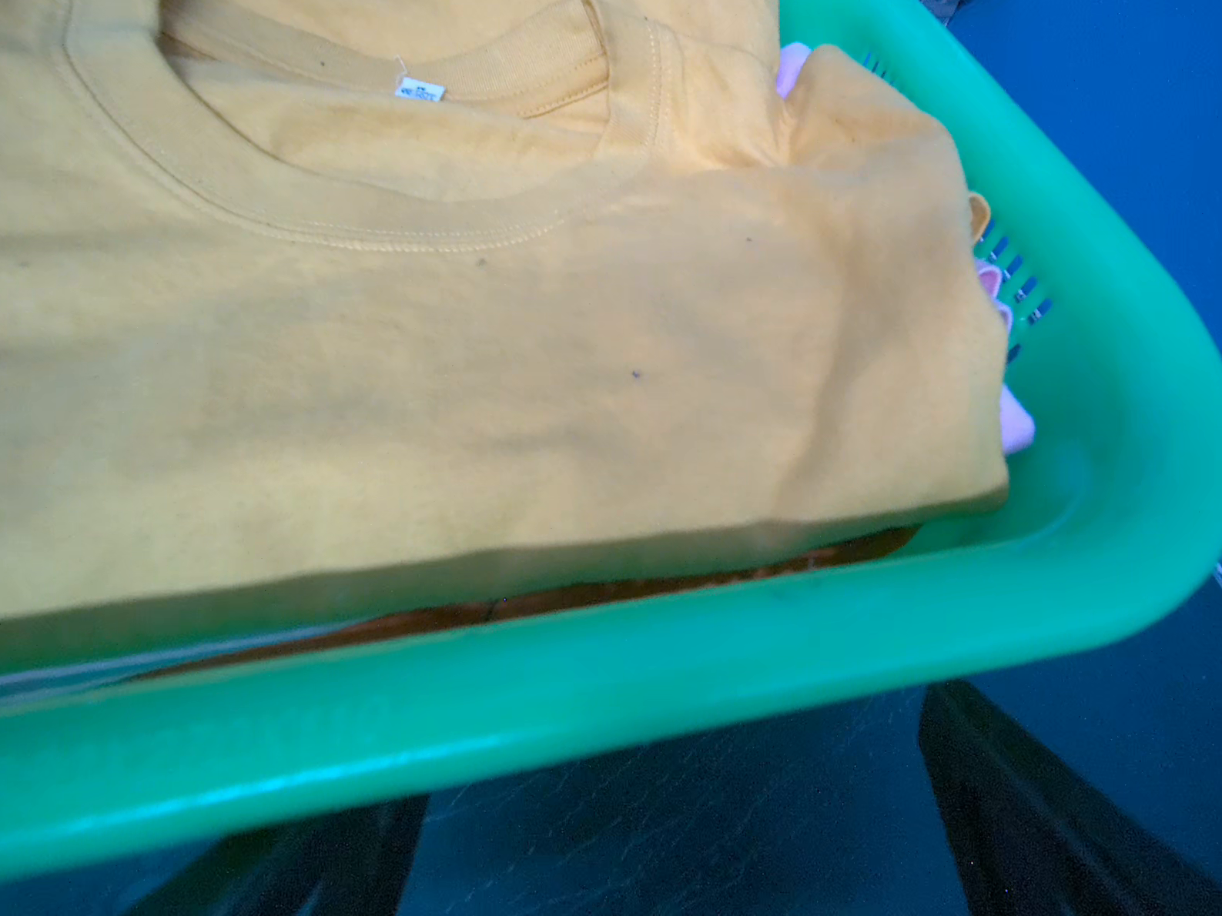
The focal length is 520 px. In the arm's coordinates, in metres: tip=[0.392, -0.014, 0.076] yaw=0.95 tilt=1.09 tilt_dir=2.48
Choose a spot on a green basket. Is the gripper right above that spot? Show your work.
Green basket: pixel (74, 779)
Going straight down, the gripper lands at: (673, 732)
Gap right in the image: about -0.073 m
Gap up in the image: about -0.010 m
Image right, in the arm's axes = (cos(yaw), sin(yaw)) = (cos(0.95), sin(0.95)) = (0.582, 0.813)
Image up, in the arm's axes = (-sin(yaw), cos(yaw)) = (-0.813, 0.582)
Move = gap right * image right + gap up * image up = -0.073 * (0.582, 0.813) + (-0.010) * (-0.813, 0.582) = (-0.034, -0.065) m
New position = tip + move = (0.392, -0.014) + (-0.034, -0.065) = (0.358, -0.079) m
Length of the move = sqrt((-0.034)^2 + (-0.065)^2) = 0.073 m
Lined up (within 0.02 m)? 0.073 >= 0.02, so no
